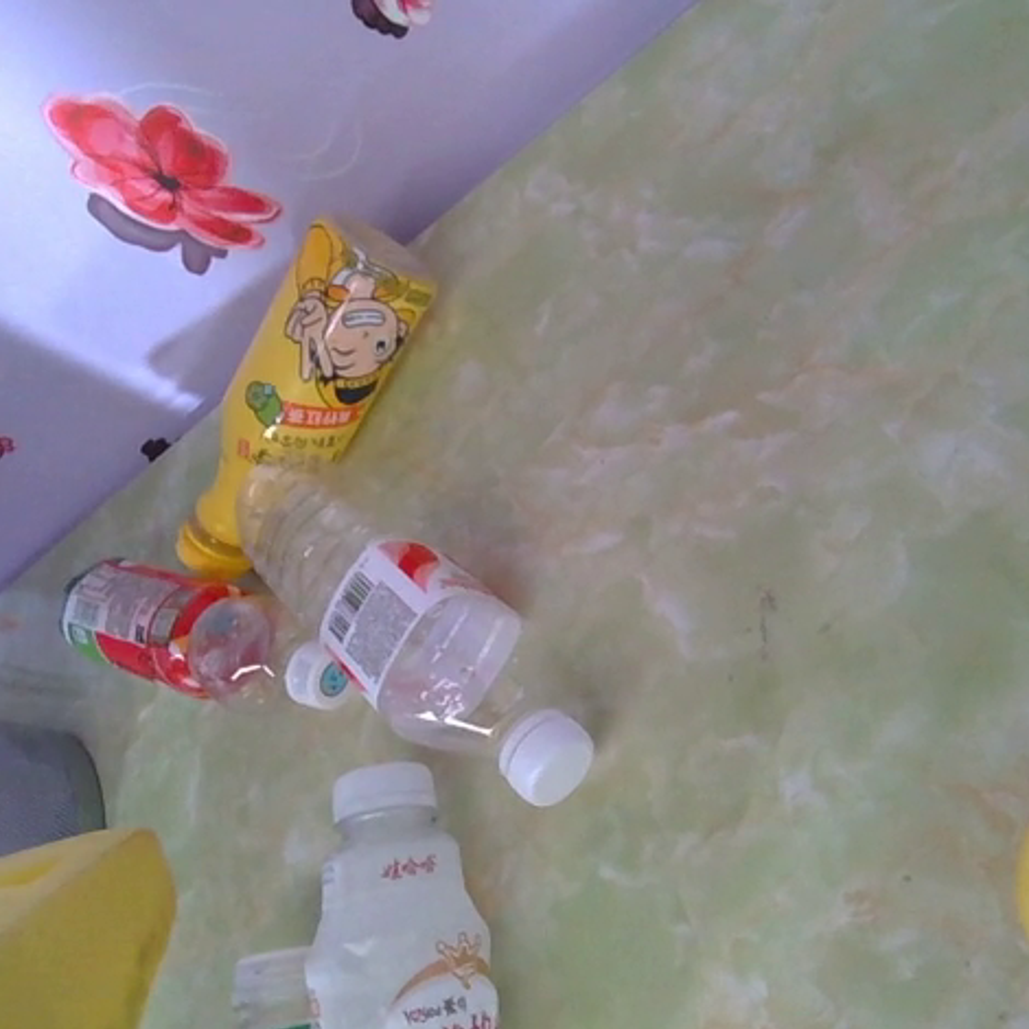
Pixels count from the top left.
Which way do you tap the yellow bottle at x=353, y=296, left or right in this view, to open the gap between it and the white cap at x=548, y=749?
left
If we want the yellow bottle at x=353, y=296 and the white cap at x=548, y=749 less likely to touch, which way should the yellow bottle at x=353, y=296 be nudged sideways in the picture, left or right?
left
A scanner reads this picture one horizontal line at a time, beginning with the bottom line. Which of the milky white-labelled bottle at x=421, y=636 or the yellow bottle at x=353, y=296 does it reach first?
the milky white-labelled bottle
